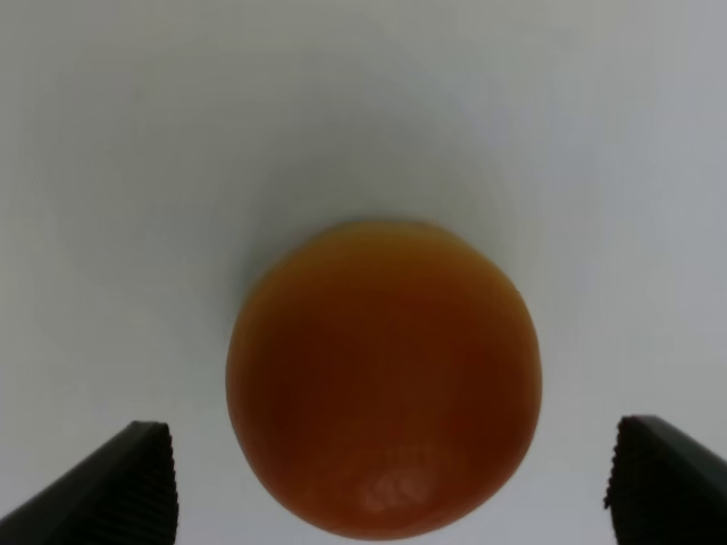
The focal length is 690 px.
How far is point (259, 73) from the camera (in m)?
0.151
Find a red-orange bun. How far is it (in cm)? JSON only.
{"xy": [385, 376], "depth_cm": 13.2}
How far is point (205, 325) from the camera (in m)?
0.176
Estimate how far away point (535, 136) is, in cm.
15.6
